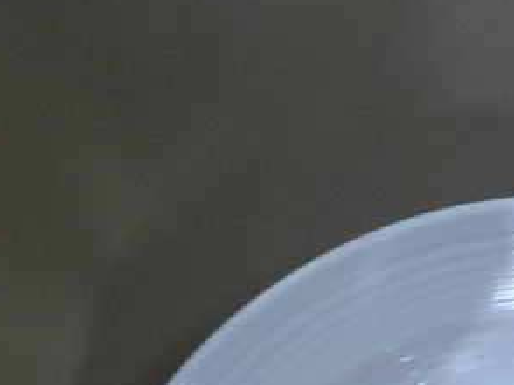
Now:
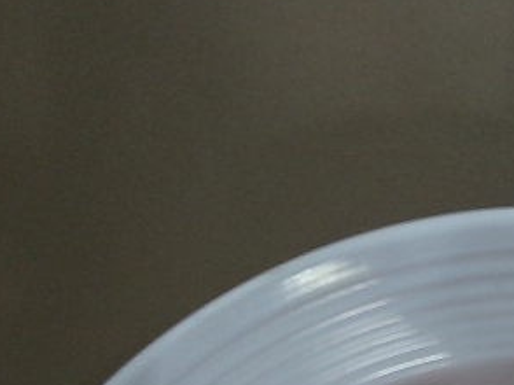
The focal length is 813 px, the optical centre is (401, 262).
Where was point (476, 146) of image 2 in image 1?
out of view
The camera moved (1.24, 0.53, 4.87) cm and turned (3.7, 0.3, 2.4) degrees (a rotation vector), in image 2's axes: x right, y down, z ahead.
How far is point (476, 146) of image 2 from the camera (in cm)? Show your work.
Same point in image 1: out of view, so can't triangulate
Depth ≈ 17.4 cm
